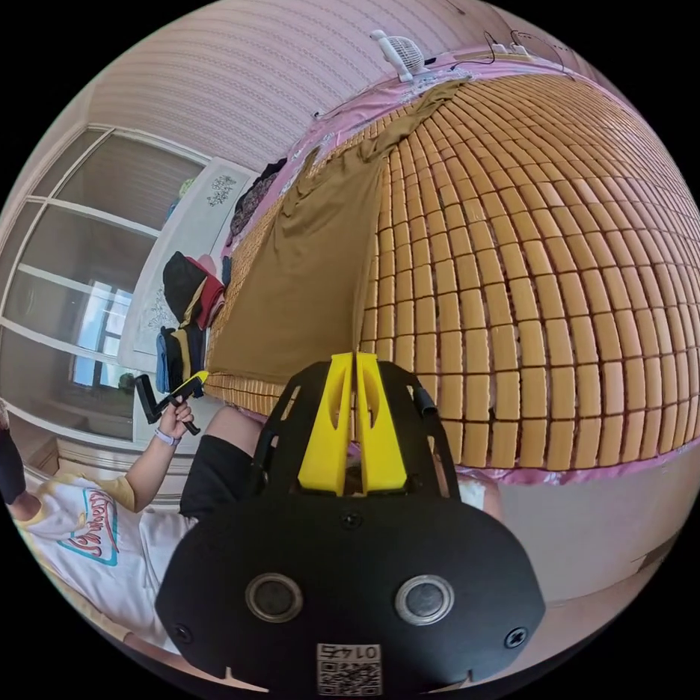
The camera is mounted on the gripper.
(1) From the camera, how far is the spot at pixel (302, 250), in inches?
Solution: 16.3 inches.
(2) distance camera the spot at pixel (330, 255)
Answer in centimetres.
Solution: 34.0 centimetres.
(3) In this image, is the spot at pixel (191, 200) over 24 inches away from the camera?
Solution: Yep.
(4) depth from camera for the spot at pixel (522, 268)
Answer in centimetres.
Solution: 14.3 centimetres.
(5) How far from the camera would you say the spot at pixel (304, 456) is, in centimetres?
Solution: 6.4 centimetres.
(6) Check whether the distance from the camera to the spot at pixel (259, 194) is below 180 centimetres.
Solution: Yep.
